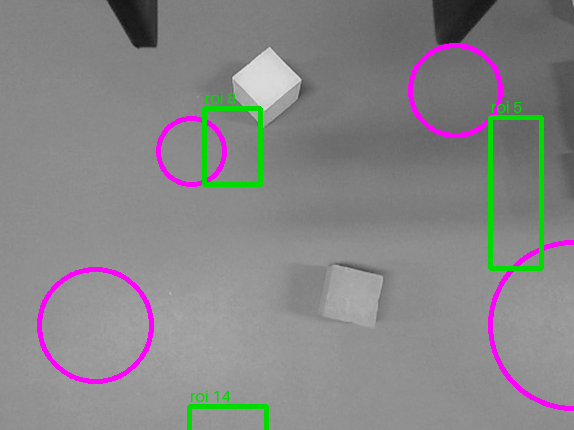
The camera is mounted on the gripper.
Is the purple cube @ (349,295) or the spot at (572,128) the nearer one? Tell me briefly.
The purple cube @ (349,295).
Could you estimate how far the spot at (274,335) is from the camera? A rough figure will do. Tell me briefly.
The spot at (274,335) sits about 0.57 metres away.
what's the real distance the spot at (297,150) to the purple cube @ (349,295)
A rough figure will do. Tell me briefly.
Best guess: 0.20 metres.
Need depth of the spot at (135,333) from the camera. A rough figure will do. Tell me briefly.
0.56 metres or so.
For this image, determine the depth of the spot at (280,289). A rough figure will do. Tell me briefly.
Its depth is about 0.58 metres.
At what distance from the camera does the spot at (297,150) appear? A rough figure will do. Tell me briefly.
The depth is 0.61 metres.
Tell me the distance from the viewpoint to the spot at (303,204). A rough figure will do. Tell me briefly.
Around 0.60 metres.
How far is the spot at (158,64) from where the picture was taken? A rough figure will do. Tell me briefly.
The depth is 0.62 metres.
